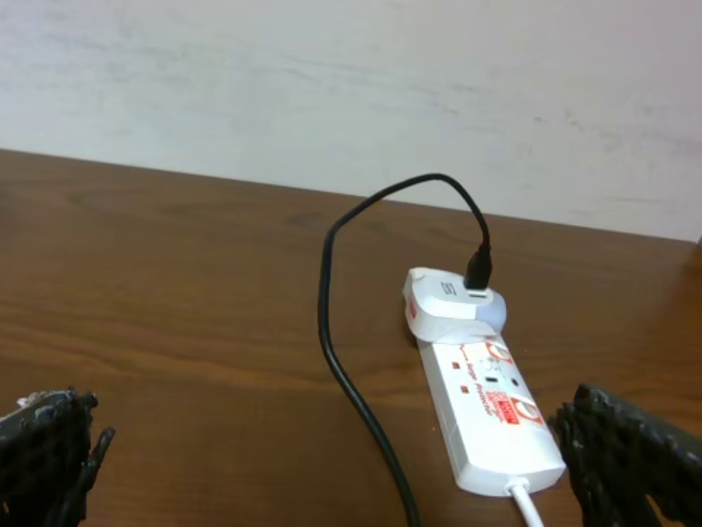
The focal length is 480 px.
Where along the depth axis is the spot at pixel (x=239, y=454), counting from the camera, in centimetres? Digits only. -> 26.7
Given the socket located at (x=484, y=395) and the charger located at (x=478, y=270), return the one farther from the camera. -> charger
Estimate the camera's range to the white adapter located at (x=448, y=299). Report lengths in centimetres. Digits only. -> 34.5
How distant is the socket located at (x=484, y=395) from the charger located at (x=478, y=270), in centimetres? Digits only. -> 9.2
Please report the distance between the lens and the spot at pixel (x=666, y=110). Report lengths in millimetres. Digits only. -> 596
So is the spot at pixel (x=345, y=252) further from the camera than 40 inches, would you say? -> No.
